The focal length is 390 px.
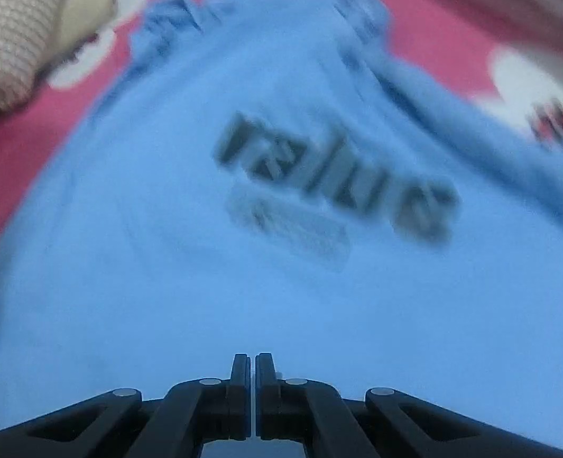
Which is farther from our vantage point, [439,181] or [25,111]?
[25,111]

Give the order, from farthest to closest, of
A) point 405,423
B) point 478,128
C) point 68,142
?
point 68,142 > point 478,128 > point 405,423

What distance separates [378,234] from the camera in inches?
8.33

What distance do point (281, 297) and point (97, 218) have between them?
14.4 cm

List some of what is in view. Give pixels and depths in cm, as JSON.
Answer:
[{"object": "T-shirt", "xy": [203, 277], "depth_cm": 21.8}]

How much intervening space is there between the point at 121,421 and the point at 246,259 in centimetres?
15.1

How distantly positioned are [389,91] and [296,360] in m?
0.179

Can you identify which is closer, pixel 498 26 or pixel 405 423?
pixel 405 423

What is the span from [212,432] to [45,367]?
0.201 metres

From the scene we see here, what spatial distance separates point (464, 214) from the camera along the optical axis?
20.8 centimetres

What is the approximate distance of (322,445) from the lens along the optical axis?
0.065 meters

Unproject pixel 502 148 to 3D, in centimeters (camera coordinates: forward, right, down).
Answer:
(21.2, 13.5, -5.2)

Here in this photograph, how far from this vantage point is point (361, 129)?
238 mm

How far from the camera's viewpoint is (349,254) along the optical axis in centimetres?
20.9

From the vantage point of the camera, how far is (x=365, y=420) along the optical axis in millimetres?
78

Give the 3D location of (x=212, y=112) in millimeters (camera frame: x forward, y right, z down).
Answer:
(266, -47, -82)

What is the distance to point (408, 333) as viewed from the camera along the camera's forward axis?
0.187 meters

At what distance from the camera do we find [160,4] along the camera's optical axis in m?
0.350
